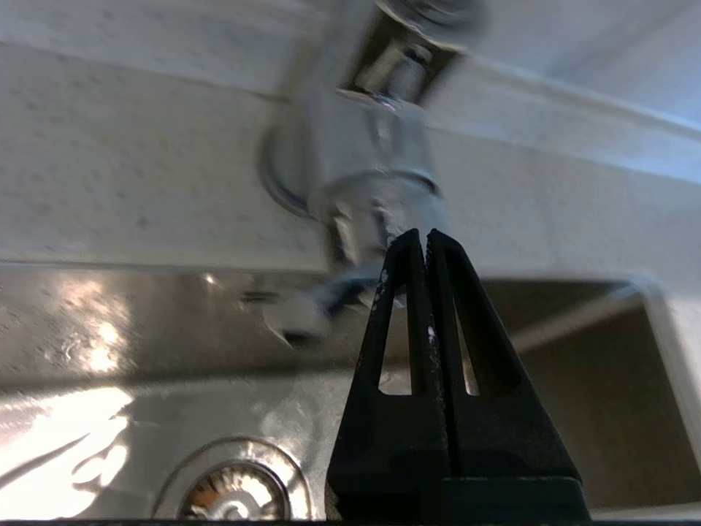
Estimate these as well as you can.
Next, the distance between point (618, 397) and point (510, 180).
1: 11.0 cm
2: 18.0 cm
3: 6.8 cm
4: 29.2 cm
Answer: 2
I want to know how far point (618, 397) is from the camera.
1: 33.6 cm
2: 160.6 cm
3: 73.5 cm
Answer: 1
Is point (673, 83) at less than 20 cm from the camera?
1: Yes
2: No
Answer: 2
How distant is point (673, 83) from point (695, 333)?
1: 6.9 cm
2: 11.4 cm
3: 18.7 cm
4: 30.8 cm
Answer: 3
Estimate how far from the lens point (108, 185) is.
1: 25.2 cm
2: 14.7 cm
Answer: 1
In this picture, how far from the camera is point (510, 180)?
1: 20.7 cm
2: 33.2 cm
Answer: 2
